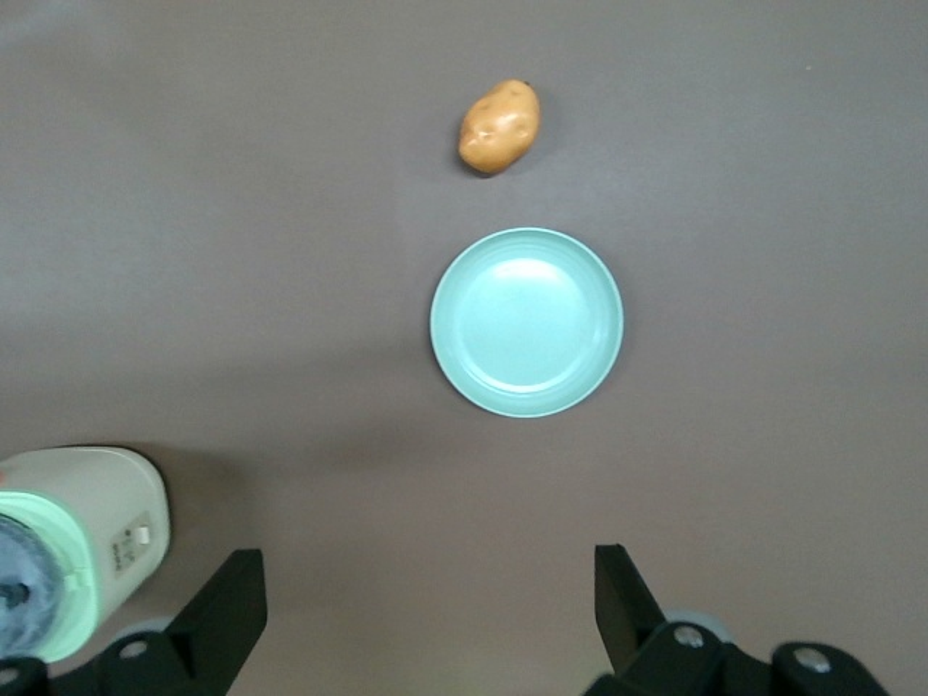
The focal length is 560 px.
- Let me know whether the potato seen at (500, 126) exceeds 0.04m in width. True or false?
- True
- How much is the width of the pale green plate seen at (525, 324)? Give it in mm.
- 201mm
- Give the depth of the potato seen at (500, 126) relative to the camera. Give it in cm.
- 52.0cm
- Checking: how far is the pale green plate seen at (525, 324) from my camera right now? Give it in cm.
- 59.1cm
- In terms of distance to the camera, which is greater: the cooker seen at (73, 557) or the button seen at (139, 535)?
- The button
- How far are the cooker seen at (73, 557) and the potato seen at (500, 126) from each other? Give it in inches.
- 21.1in
